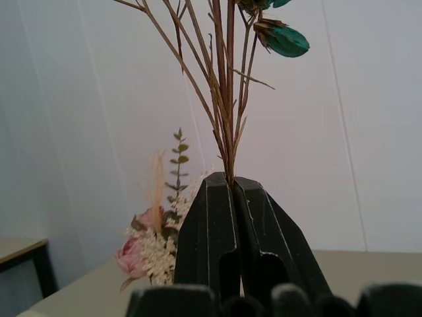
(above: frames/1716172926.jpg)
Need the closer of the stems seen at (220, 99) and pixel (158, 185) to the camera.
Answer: stems seen at (220, 99)
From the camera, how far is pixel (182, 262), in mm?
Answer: 60
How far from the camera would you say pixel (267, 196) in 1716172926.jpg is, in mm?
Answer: 76
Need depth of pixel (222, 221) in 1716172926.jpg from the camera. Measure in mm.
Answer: 66
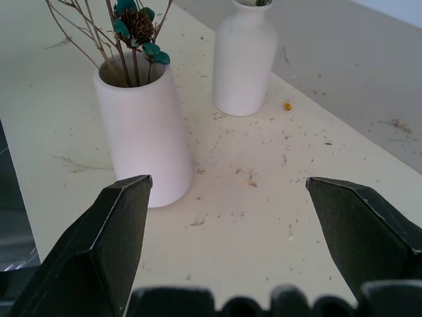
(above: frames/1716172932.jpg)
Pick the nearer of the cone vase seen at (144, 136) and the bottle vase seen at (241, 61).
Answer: cone vase
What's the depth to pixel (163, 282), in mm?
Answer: 238
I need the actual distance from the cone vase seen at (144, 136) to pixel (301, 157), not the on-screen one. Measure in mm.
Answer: 218
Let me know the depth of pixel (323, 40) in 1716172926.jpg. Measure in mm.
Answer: 542
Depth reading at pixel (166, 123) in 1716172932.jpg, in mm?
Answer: 214
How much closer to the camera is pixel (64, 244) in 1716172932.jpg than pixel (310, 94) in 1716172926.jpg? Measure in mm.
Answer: 513
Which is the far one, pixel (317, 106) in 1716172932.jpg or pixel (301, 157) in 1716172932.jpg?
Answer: pixel (317, 106) in 1716172932.jpg
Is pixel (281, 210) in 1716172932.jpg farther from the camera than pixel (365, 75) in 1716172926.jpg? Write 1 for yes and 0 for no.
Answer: 0
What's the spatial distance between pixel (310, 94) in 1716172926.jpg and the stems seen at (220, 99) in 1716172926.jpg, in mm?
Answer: 540
